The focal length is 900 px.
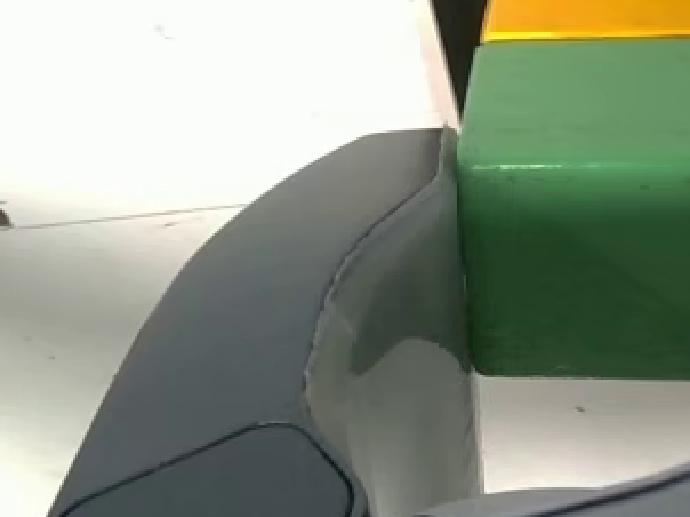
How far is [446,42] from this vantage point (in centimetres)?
23.6

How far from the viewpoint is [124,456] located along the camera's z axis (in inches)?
3.07

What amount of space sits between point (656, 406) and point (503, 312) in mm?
211

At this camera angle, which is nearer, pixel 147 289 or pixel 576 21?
pixel 576 21

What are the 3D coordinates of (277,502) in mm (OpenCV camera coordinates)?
(-5, 19, 71)

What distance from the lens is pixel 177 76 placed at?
262mm

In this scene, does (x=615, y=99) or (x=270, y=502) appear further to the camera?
(x=615, y=99)

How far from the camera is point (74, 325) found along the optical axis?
343 mm

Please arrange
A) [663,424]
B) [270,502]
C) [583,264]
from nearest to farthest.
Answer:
[270,502] < [583,264] < [663,424]

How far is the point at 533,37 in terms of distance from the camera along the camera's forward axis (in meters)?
0.138

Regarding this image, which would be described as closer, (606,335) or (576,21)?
(606,335)

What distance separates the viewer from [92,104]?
27.5 centimetres

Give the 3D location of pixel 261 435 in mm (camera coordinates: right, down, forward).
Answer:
(-7, 15, 77)

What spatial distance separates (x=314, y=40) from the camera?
0.245 m

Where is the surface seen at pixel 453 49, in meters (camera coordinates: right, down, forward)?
(0.029, -0.056, 0.237)

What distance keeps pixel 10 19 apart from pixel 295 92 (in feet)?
0.274

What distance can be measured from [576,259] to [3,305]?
278mm

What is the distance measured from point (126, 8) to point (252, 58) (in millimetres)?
37

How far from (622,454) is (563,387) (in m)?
0.041

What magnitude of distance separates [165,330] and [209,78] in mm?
182

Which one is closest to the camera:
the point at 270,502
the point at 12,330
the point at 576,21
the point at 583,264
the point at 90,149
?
the point at 270,502

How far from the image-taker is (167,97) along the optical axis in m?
0.268

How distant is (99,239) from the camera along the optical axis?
0.311 metres
